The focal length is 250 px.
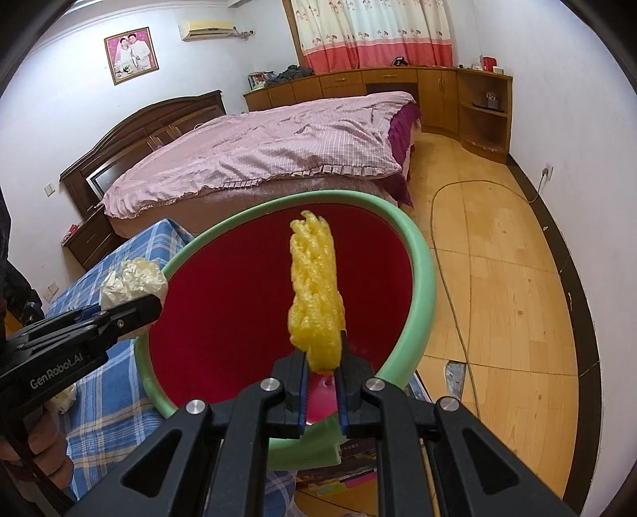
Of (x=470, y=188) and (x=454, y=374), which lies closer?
(x=454, y=374)

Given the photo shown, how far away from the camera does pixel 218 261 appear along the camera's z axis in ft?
0.851

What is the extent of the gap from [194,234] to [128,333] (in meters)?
0.910

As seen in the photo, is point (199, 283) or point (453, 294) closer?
point (199, 283)

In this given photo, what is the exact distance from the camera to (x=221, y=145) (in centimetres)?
117.1

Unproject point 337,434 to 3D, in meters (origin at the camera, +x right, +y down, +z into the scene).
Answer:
(0.009, 0.075, 0.099)

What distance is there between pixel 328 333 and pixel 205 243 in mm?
208

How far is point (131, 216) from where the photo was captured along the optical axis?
106.3 cm

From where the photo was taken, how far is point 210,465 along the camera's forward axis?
5.3cm

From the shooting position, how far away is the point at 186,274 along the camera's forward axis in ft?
0.759

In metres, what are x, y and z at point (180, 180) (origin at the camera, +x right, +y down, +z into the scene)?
(-0.596, -0.415, 0.872)

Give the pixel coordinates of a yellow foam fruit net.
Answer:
[314, 286]

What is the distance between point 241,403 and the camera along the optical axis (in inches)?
2.61

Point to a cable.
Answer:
(445, 284)

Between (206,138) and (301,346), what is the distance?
82.38 inches

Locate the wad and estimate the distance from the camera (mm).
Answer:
(134, 280), 134 mm

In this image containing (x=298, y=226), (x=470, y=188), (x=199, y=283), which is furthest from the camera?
(x=470, y=188)

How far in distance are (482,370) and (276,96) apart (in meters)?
3.433

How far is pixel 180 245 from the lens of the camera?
37.5cm

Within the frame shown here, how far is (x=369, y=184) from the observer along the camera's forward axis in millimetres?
574
